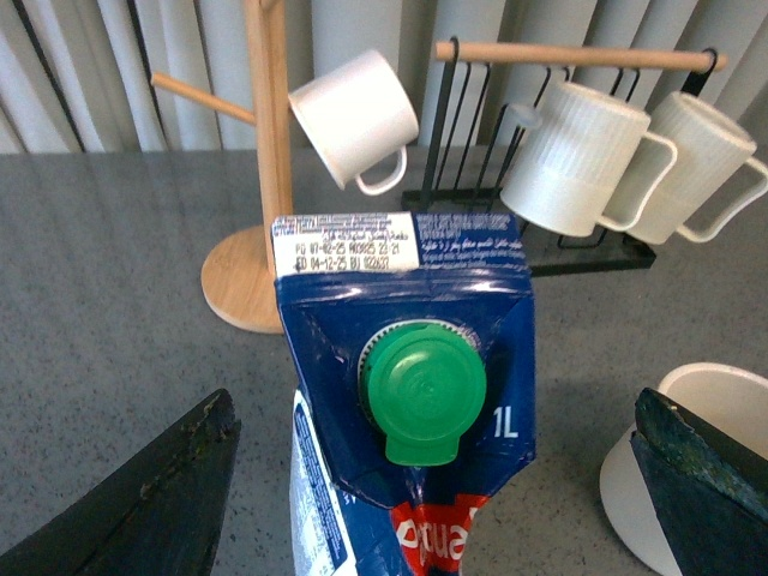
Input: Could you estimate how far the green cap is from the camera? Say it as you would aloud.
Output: Eleven centimetres
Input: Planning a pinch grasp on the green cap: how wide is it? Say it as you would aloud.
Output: Three centimetres
